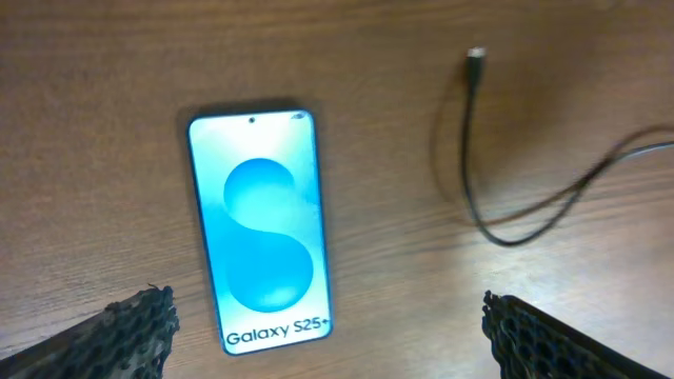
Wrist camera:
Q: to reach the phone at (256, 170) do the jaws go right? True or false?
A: false
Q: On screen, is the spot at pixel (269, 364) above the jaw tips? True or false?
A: False.
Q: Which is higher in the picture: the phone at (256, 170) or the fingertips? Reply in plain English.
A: The phone at (256, 170) is higher in the picture.
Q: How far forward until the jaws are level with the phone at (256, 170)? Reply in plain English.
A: The gripper's remaining advance to be level with the phone at (256, 170) is 12.2 cm.
